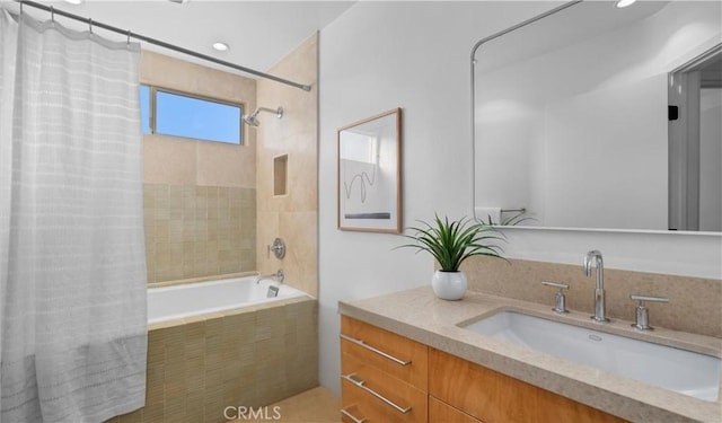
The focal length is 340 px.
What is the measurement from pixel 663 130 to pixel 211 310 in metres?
2.31

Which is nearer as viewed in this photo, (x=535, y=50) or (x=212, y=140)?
(x=535, y=50)

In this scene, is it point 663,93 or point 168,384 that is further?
point 168,384

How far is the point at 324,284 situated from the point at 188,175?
1.63 meters

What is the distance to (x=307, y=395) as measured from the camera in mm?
2352

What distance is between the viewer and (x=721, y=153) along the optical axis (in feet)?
3.07

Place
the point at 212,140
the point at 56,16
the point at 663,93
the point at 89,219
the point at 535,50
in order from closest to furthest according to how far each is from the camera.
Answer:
the point at 663,93, the point at 535,50, the point at 89,219, the point at 56,16, the point at 212,140

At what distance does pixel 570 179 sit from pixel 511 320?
56 centimetres

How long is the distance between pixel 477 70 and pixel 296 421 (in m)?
2.18

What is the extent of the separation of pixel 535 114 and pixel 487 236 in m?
0.53

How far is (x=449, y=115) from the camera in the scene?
1.62 meters

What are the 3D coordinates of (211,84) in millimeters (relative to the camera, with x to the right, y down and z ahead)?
(-1388, -1184, 3148)

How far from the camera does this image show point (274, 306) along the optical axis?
229 cm

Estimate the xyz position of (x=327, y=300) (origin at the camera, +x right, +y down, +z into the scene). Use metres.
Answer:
(-0.24, 0.64, 2.42)

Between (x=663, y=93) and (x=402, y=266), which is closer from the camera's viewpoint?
(x=663, y=93)

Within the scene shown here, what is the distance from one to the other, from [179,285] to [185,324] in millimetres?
1136

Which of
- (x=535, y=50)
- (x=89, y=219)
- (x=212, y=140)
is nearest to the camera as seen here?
(x=535, y=50)

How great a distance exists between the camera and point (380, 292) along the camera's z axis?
2002 mm

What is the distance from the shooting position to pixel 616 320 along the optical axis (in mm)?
1079

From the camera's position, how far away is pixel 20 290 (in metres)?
1.44

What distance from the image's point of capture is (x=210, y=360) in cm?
199

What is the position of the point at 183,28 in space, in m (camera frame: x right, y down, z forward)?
(-1.28, -1.31, 2.43)

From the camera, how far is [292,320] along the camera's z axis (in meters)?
2.37
